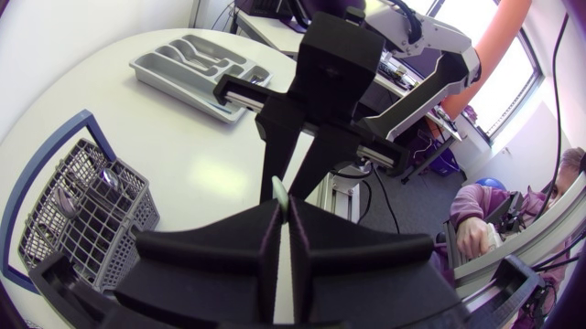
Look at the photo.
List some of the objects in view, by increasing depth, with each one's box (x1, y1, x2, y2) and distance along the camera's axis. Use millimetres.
metal spoon: [101, 168, 123, 192]; 188 mm
gray cutlery tray: [130, 35, 272, 123]; 478 mm
computer keyboard: [378, 62, 400, 80]; 1379 mm

